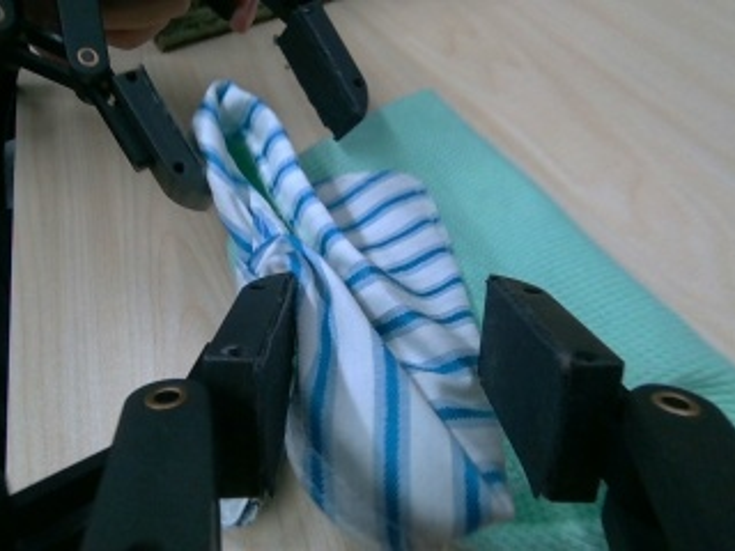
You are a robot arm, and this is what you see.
- Which of point (602, 79) and point (458, 285) is the camera farther from? Reply in plain English.
- Between point (602, 79) and point (458, 285), the more distant from the lens is point (602, 79).
- How much distance lies between point (653, 35) and point (602, 79), point to point in cm? Reply in plain English.
- Measured in 3D, the distance from point (653, 35) to point (602, 79) is 4.7 cm.
- how far is point (667, 157) from point (598, 290) in real life
Report lengths in cm. Reply in plain English.
- A string stretched from point (598, 290) to point (667, 157) would measure 7.6 cm.
- When you look at this photo, can you tell me which of the two, point (86, 428) or point (653, 35), is positioned farther away from the camera that took it? Reply in plain English.
- Of point (86, 428) and point (653, 35), the more remote from the camera is point (653, 35).
